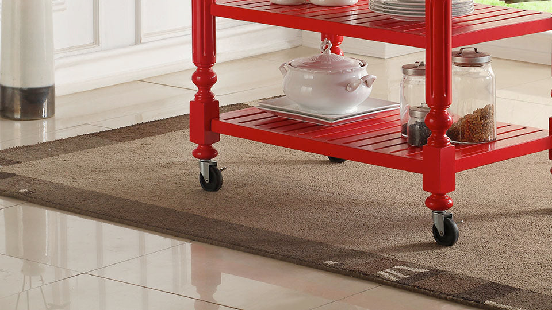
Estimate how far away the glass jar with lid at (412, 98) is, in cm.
565.0
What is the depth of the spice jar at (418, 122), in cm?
545.3
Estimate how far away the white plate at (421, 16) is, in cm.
558.1
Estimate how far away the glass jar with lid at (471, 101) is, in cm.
557.1
